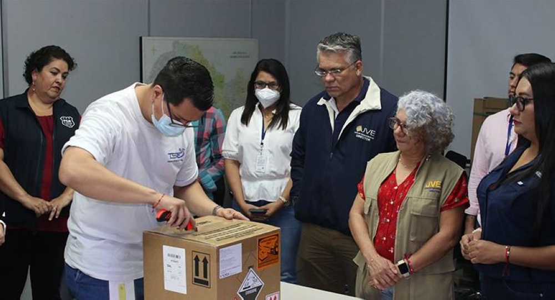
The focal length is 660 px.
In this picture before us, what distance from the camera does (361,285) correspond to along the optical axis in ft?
9.19

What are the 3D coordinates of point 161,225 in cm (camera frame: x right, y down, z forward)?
(-38, 25, 217)

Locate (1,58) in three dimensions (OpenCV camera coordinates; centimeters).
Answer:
(-161, -54, 382)

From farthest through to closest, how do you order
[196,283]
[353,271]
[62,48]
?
[62,48], [353,271], [196,283]

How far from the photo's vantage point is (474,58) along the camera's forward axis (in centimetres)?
491

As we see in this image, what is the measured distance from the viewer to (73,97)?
4.21 m

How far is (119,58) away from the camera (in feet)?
14.7

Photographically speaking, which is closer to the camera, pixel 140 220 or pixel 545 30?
pixel 140 220

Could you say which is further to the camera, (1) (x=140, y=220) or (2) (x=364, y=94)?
(2) (x=364, y=94)

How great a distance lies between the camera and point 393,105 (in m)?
3.13

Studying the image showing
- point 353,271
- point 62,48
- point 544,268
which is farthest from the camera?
point 62,48

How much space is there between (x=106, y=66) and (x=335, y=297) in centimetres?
261

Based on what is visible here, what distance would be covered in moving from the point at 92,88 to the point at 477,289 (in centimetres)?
298

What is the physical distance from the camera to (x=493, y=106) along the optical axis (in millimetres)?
4676

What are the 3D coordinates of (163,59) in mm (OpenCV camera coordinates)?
(-827, -658, 4750)

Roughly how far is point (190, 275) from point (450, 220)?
1.23m

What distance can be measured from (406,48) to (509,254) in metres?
3.17

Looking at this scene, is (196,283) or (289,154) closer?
(196,283)

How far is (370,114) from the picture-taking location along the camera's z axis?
10.2 ft

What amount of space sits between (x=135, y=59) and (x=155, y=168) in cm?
261

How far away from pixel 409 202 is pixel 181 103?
3.62ft

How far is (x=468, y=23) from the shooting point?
4926 mm

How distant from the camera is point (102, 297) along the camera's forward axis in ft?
6.92
